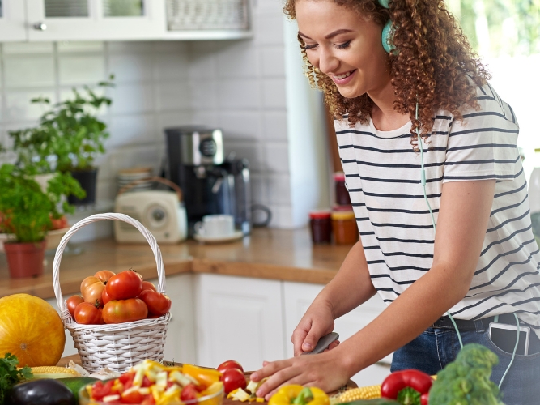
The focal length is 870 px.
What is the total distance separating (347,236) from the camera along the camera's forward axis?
9.11 ft

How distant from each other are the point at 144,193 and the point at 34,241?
2.01 ft

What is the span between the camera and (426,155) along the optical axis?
4.54 ft

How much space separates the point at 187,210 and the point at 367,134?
1619 millimetres

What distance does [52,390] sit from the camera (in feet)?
3.74

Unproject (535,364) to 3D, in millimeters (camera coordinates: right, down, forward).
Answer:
(439, 267, 1438)

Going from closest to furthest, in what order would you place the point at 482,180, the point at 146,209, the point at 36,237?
the point at 482,180 → the point at 36,237 → the point at 146,209

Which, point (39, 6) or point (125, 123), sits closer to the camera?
point (39, 6)

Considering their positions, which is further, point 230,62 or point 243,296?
point 230,62

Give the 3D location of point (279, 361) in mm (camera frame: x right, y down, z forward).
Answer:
(14, 223, 1218)

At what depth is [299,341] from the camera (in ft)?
4.70

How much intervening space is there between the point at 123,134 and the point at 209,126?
0.34 metres

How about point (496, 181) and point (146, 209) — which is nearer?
point (496, 181)

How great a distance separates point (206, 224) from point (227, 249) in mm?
148

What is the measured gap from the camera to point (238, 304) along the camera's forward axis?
264cm

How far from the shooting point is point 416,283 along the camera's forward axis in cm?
130

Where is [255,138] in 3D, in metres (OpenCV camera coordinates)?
(-0.05, -0.23, 3.20)

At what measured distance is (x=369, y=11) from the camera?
1.33 m

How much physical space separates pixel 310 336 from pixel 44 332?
436 millimetres

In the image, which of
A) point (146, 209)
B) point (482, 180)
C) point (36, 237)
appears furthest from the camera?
point (146, 209)

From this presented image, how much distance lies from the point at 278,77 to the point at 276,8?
24cm

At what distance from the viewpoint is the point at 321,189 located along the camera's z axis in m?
3.26

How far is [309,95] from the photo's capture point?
10.4 feet
